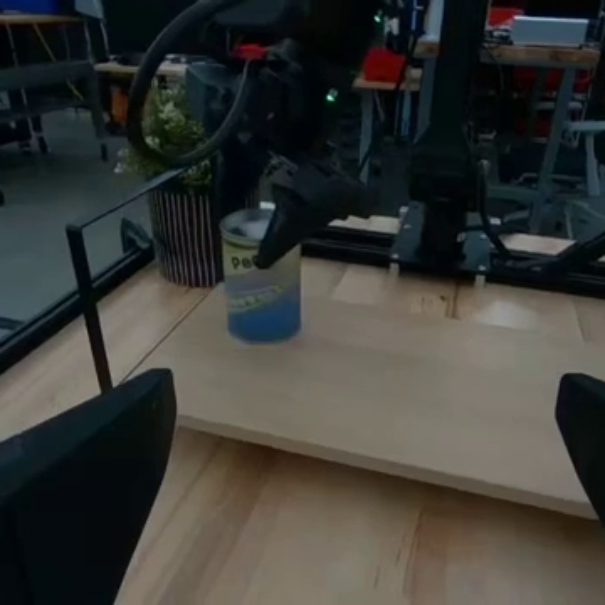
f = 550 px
side-to-side offset of the shelf board at (461, 387) from fingertips
(Unit: cm)
right 9.2
What forward advance puts the fingertips level with the shelf board at (461, 387) (cm)? Digits only.
28.4
